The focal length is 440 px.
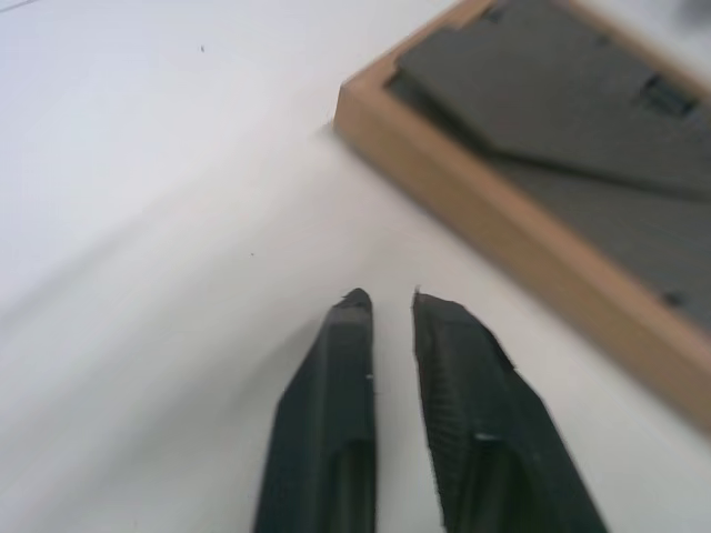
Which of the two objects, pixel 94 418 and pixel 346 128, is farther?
pixel 346 128

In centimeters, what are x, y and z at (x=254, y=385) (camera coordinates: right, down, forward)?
(-2.4, 2.8, 10.3)

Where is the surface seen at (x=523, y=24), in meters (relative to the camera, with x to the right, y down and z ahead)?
(0.060, -0.087, 0.155)

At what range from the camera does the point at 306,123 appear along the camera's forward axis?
0.465 feet

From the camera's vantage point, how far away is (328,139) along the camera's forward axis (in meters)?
0.141

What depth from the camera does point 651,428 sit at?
12.2cm

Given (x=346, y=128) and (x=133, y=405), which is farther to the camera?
(x=346, y=128)

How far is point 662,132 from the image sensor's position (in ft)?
0.470

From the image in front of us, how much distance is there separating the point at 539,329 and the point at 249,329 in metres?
0.082

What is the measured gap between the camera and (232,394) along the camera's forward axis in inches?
4.00

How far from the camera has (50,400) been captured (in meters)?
0.095

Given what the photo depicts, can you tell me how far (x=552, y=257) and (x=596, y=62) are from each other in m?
0.087

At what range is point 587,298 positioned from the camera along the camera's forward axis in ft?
0.390

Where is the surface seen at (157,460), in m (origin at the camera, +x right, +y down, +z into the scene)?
(-0.042, 0.041, 0.093)

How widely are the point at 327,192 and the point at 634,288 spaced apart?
0.089 m

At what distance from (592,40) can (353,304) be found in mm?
148

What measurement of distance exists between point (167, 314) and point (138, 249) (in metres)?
0.020

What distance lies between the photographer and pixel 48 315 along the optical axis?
103mm

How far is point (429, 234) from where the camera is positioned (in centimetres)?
13.4

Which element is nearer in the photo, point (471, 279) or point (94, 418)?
point (94, 418)

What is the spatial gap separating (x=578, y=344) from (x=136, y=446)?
119 millimetres
